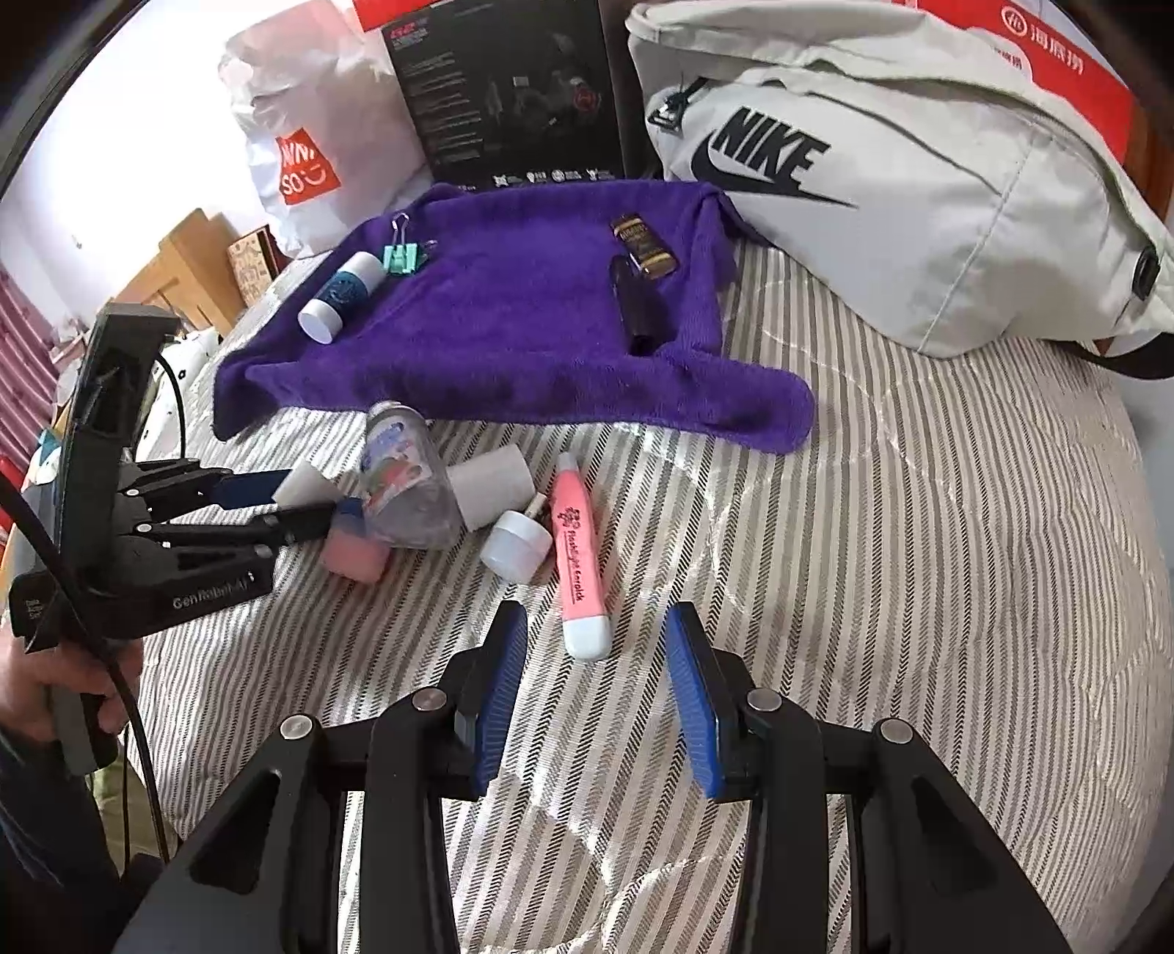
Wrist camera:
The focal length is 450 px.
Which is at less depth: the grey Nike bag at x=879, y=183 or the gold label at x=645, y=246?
The closer one is the grey Nike bag.

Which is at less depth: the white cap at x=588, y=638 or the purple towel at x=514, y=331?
The closer one is the white cap.

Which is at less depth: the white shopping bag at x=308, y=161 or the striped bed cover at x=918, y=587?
The closer one is the striped bed cover.

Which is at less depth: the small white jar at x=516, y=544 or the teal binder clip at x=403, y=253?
The closer one is the small white jar.

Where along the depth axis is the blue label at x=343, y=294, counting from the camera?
About 27.7cm from the camera.

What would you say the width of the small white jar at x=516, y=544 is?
2.4cm or so.

